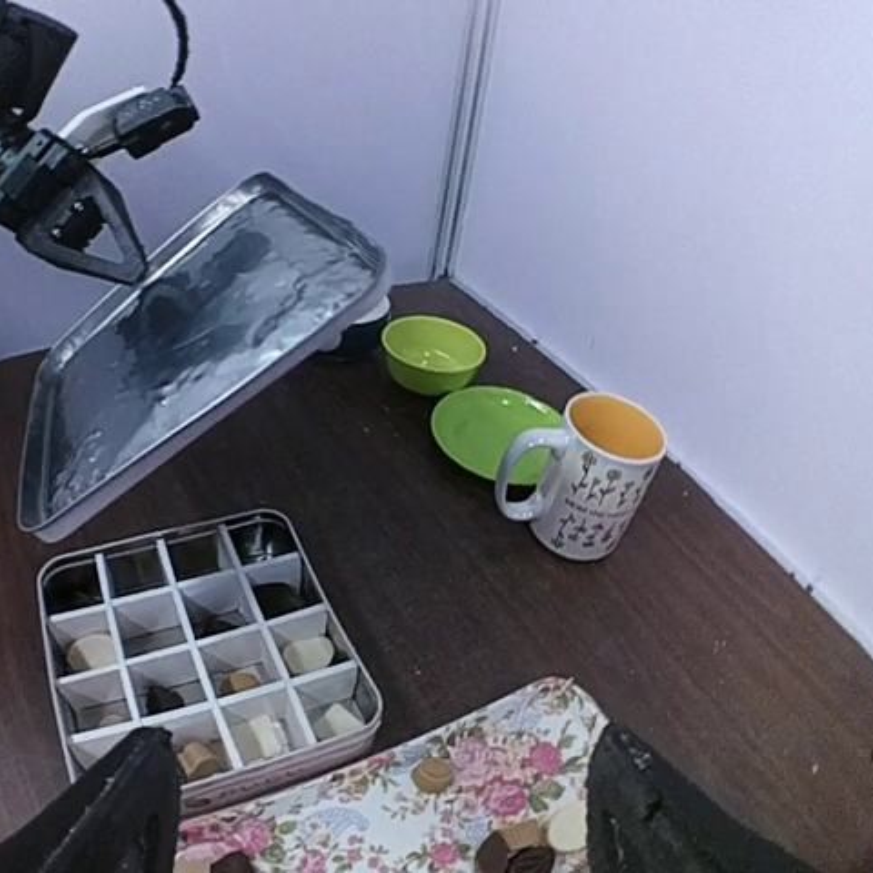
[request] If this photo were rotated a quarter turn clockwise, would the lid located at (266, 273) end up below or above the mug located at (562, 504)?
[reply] above
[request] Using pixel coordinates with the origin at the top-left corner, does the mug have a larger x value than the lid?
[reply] yes
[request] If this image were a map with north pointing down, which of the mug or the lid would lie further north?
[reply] the mug
